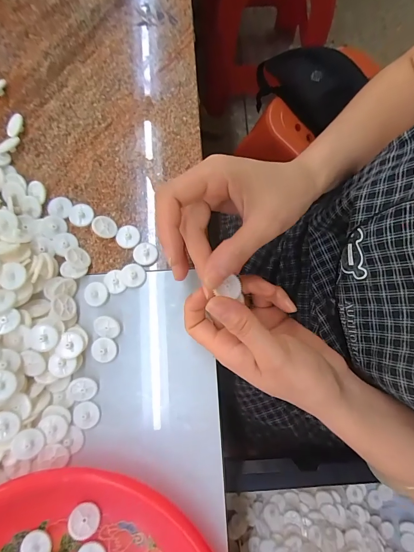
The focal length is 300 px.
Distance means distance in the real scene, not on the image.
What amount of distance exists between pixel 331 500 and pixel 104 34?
62.5cm

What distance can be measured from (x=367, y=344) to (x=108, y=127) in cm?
30.9

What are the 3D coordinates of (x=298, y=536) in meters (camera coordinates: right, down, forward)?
(0.114, 0.324, 0.377)

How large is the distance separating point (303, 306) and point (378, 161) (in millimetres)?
170

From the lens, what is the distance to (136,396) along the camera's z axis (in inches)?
9.97

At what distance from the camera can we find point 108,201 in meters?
0.29

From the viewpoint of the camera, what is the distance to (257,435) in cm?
42.0

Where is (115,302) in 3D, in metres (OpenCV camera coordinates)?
(-0.081, 0.023, 0.267)

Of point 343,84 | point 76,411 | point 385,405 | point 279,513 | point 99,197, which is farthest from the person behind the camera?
point 343,84

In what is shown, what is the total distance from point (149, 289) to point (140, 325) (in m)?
0.03

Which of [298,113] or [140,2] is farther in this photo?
[298,113]

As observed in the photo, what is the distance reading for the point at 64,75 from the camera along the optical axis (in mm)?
312

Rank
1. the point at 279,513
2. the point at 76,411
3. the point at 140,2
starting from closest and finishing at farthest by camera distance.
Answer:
the point at 76,411, the point at 140,2, the point at 279,513

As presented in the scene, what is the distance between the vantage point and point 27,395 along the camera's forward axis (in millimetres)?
236

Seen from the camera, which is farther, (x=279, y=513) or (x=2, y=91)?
(x=279, y=513)

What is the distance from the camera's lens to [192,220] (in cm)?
21.3

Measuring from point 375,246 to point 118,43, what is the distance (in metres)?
0.33

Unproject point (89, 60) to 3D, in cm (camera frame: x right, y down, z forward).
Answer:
(-12.3, -22.7, 31.6)

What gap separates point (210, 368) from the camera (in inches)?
10.40

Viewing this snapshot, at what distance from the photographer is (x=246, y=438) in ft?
1.37

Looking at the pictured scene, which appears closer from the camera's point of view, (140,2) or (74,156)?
(74,156)

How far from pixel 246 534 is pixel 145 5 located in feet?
2.15

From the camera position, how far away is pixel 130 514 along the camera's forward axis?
23.6 centimetres
